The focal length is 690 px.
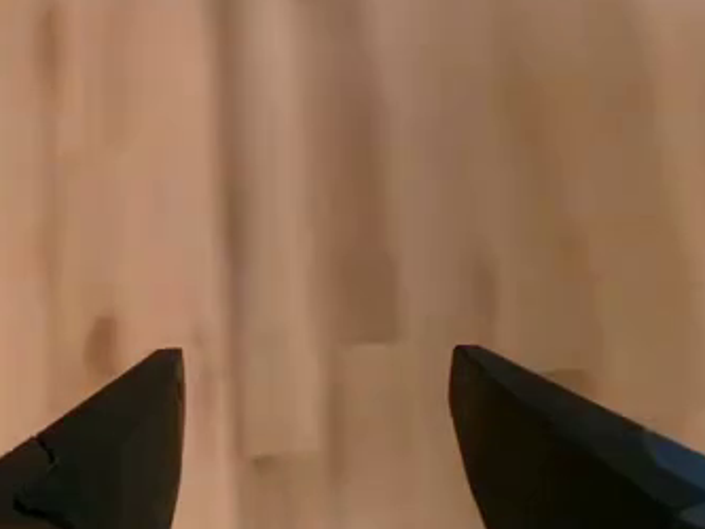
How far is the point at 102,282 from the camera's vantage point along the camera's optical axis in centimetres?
34.2

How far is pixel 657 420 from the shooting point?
32.1 centimetres

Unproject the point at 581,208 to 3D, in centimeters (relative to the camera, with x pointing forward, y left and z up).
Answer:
(33.7, -10.5, 2.7)

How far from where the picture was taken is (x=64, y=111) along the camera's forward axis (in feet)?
1.184

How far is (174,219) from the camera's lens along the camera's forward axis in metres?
0.346

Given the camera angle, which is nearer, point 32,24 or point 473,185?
point 473,185

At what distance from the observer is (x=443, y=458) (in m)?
0.321

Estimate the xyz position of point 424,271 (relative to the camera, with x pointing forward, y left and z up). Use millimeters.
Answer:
(335, -33, -3)

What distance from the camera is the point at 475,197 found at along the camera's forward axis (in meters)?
0.340

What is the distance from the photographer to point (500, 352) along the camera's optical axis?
327mm

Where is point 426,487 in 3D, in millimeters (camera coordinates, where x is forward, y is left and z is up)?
(319, -32, -102)

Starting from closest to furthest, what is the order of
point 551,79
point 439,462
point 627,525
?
point 627,525
point 439,462
point 551,79

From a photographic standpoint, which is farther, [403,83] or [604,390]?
[403,83]

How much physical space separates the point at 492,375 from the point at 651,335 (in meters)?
0.258

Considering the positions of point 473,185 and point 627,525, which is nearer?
point 627,525

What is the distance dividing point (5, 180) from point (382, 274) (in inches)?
8.33

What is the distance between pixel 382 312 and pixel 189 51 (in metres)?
0.175

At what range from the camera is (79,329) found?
338 mm

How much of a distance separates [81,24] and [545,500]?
14.77 inches

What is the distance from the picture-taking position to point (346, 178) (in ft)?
1.134

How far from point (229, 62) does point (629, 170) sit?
0.206 m

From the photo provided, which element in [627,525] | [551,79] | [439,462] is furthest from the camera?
[551,79]
